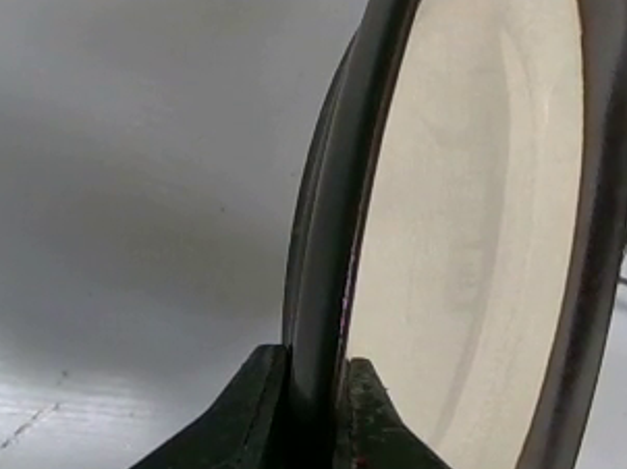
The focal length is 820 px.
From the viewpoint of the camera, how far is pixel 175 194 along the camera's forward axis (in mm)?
345

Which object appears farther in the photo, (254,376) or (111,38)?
(111,38)

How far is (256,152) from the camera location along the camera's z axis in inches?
14.32

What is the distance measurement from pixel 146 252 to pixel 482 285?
6.58 inches

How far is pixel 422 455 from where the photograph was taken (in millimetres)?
92

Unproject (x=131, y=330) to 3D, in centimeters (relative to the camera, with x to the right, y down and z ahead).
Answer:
(-7.8, 4.2, 35.4)

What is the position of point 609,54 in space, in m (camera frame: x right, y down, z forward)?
(0.090, -0.055, 0.247)

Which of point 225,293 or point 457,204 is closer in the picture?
point 457,204

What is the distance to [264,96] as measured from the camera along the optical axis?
0.357 m

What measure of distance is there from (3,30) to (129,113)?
0.056 meters

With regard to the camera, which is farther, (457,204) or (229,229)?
(229,229)

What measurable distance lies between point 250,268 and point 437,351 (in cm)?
18.4

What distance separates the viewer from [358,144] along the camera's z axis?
116mm

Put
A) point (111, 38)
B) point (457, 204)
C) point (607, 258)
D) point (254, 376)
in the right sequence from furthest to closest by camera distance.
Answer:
point (111, 38)
point (607, 258)
point (457, 204)
point (254, 376)

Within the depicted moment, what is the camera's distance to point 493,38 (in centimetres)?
20.1

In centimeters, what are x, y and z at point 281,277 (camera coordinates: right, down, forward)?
(-1.5, 2.1, 39.6)

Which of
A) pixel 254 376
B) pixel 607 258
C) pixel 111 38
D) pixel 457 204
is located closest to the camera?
pixel 254 376

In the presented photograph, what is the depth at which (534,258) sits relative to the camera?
25.1 cm

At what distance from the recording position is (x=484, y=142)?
0.212 meters

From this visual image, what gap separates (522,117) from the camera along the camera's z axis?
22.6 centimetres

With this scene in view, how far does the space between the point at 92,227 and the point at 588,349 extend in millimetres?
194

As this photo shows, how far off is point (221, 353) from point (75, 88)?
14.5 cm
